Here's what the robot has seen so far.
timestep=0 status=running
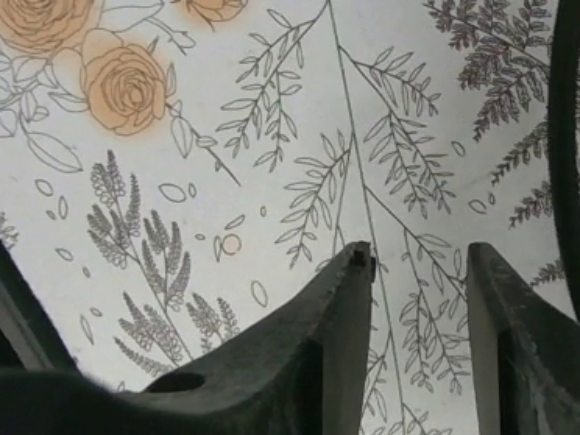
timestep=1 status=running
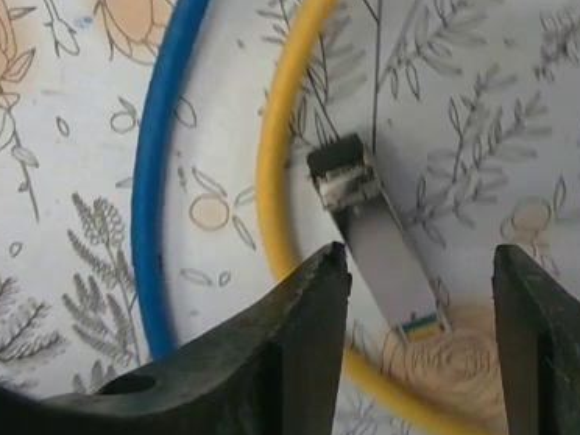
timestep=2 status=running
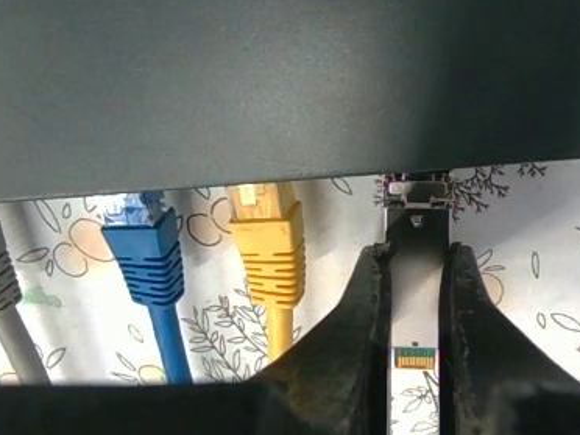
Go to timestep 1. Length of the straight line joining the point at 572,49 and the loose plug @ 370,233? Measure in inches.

2.4

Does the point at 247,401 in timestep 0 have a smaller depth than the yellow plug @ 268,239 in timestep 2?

Yes.

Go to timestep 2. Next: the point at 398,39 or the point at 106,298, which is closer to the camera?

point at 398,39

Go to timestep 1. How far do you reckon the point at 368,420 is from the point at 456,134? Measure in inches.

3.5

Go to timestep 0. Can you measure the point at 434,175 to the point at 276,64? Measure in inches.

2.2

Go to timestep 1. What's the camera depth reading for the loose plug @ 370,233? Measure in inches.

6.2

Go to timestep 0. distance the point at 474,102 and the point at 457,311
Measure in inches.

2.3

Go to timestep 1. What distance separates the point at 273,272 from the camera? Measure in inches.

6.6

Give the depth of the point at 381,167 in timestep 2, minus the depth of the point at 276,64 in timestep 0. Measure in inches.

-3.3

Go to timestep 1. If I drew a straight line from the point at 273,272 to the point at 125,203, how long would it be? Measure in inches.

1.5

